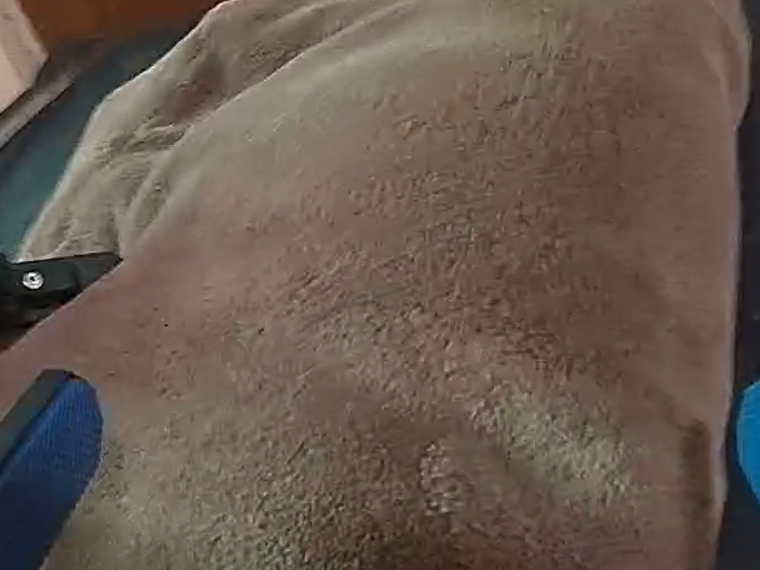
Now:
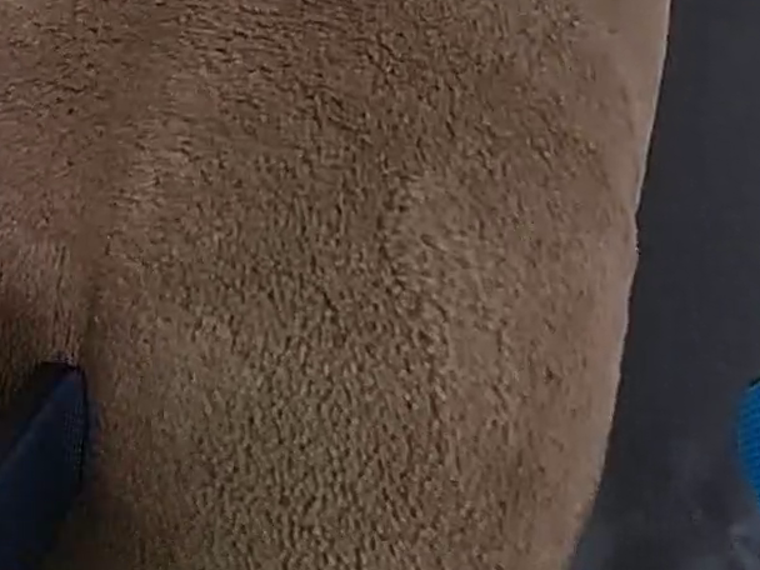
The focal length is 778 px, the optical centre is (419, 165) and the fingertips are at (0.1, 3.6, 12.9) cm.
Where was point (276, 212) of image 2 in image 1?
[327, 462]
